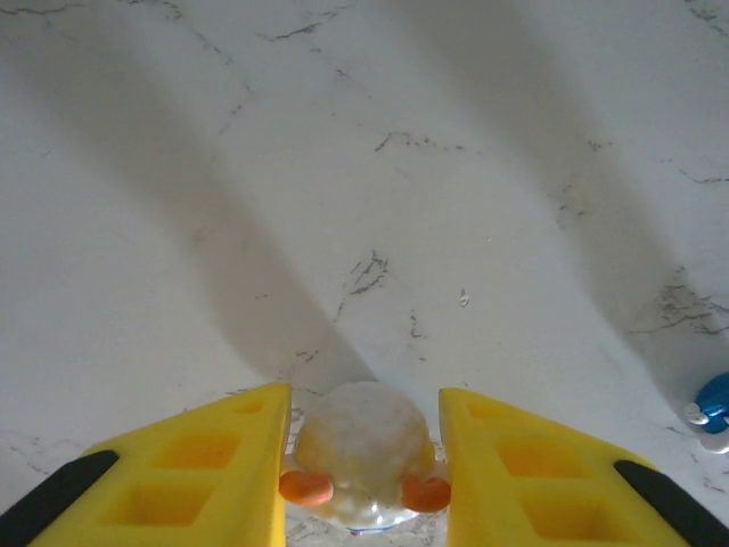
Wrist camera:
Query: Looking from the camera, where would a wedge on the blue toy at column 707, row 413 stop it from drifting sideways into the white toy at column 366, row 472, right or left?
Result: Left
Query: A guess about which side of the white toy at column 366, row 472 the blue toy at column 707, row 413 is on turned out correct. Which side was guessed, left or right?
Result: Right
